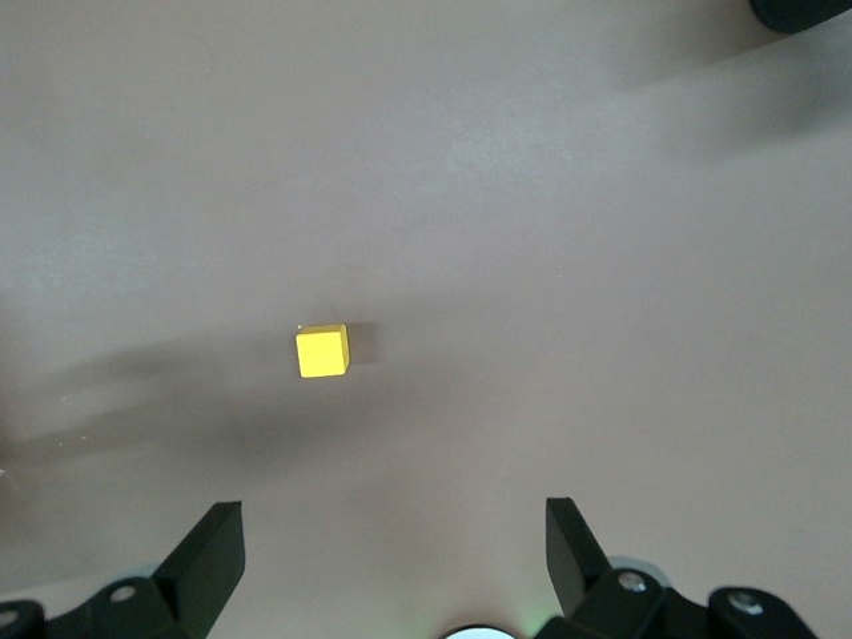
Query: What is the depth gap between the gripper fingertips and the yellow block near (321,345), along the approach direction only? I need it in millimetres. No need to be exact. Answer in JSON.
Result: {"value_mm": 395}
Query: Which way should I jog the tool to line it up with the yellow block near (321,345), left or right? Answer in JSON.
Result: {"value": "left"}
